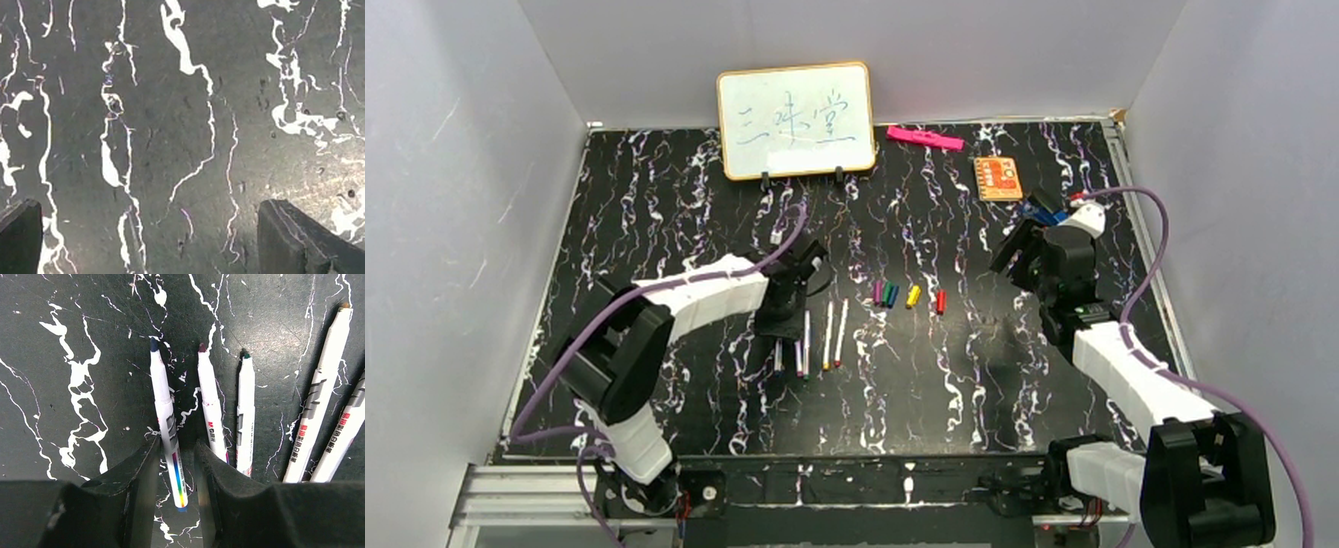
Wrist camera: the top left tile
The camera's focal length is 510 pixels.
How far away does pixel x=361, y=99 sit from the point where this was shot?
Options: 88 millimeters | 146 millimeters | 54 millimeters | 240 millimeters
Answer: 240 millimeters
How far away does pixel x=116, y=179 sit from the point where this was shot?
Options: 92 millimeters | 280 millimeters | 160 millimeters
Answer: 280 millimeters
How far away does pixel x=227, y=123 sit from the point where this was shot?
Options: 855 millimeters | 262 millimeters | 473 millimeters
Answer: 262 millimeters
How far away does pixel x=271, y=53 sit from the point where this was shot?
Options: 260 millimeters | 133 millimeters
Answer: 260 millimeters
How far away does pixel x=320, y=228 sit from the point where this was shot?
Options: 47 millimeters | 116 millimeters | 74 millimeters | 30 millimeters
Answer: 116 millimeters
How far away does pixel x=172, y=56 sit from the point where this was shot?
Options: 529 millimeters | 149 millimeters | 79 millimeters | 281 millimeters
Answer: 281 millimeters
